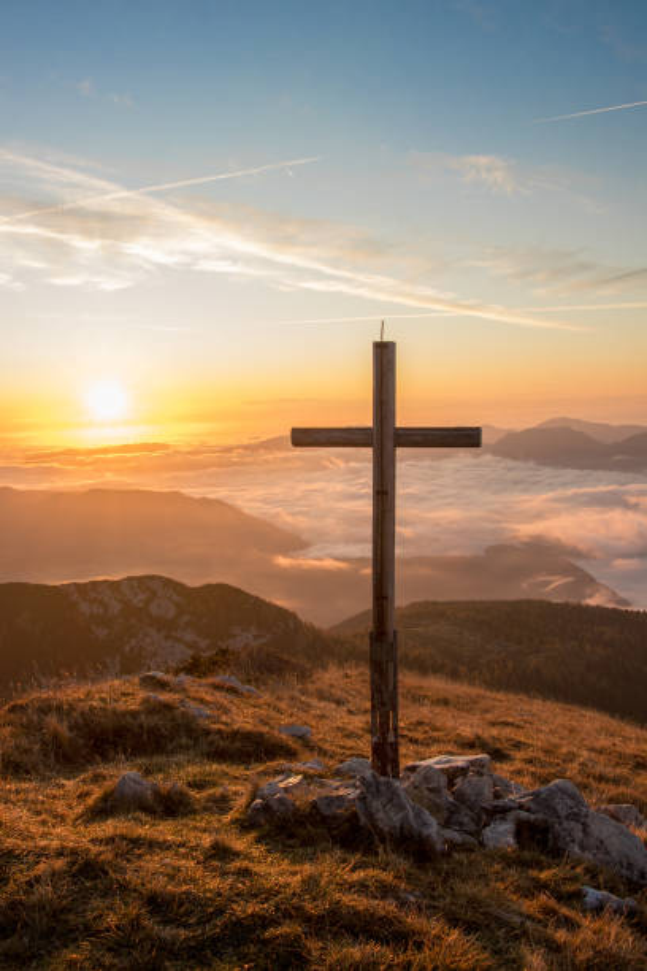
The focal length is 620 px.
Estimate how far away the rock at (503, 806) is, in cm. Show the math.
Edges: (488, 811), (518, 803)
Actual size ≈ 36.3 cm
Size in pixels = √((518 − 488)² + (811 − 803)²) = 31 px
Depth = focal length × actual size / size in pixels = 620 × 36.3 / 31 = 726.0 cm
